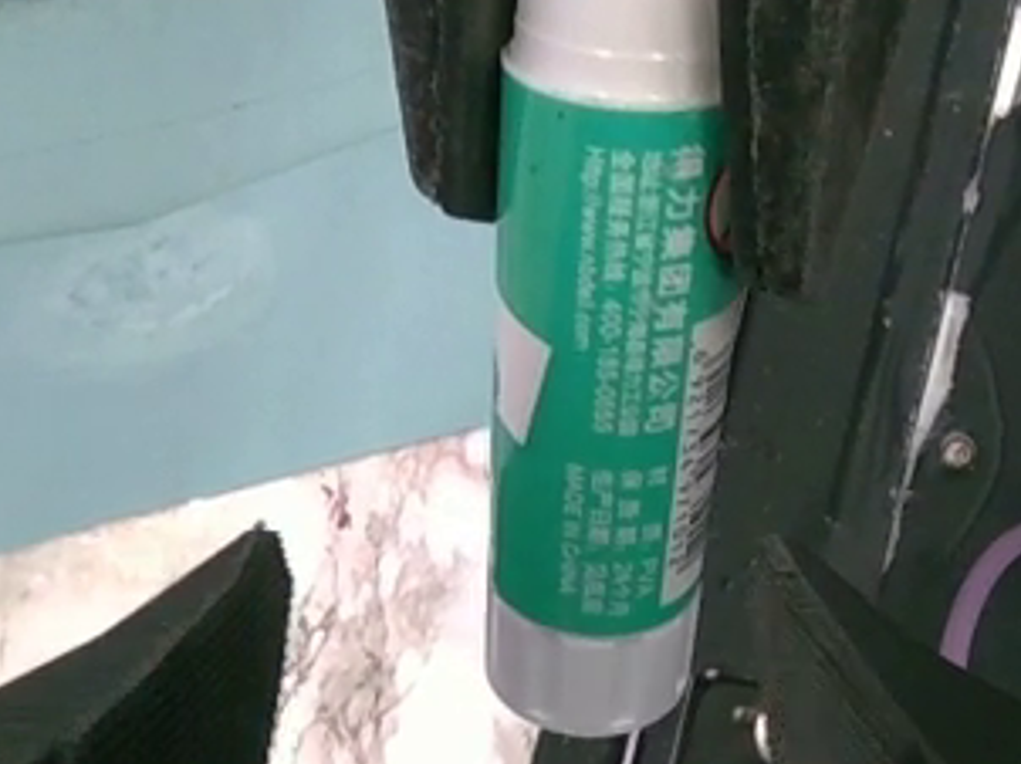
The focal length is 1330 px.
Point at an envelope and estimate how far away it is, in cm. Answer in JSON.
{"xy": [99, 255], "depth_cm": 38.6}
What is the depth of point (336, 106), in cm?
39.5
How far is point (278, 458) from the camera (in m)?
0.394
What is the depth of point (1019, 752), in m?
0.087
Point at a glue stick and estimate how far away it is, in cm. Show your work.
Pixel: (616, 228)
Edge pixels: (497, 284), (737, 290)
Size in the image = √((737 − 497)² + (290 − 284)²) = 240 px
Actual size ≈ 1.8 cm
Depth = focal length × actual size / size in the image = 1330 × 1.8 / 240 = 10.0 cm
